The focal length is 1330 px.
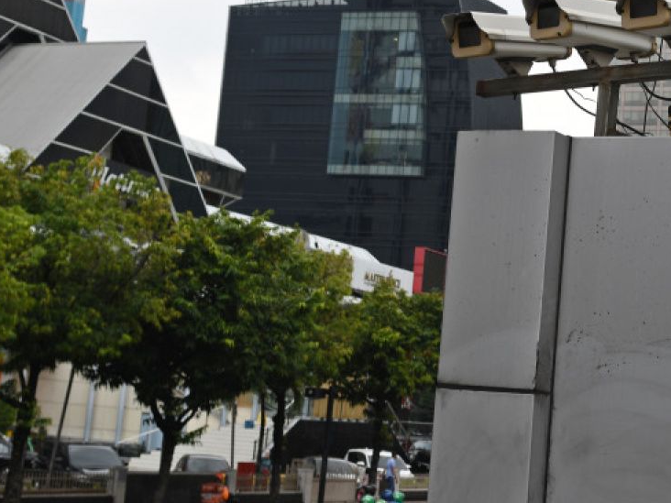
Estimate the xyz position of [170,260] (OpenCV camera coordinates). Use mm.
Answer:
(-3670, 207, 29782)

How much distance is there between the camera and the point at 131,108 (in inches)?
2516

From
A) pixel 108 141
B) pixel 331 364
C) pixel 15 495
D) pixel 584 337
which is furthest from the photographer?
pixel 108 141

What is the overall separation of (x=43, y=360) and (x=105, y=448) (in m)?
15.1

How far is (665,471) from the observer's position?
5283mm

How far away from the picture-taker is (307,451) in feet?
221

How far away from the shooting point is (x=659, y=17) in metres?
5.66

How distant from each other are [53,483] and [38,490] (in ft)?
2.35

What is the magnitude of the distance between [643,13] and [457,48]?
0.93 meters

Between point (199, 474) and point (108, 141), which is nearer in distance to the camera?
point (199, 474)

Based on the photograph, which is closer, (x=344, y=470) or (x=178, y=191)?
(x=344, y=470)

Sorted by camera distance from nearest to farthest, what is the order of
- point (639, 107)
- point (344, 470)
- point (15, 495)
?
point (639, 107) < point (15, 495) < point (344, 470)

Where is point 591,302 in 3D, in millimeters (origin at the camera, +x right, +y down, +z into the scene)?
(1075, 215, 5538)

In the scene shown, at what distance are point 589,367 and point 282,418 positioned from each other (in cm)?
3233

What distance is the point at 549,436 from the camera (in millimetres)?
5550

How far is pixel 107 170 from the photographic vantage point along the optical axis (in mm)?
60100

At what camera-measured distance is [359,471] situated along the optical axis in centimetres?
5000

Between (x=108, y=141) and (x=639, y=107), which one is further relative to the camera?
(x=108, y=141)

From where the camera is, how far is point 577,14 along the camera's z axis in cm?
587

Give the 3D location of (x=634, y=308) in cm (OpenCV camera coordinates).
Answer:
(124, 23, 545)

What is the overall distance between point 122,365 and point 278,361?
3712 millimetres

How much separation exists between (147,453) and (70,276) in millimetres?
31212

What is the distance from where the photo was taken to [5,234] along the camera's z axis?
24.4m
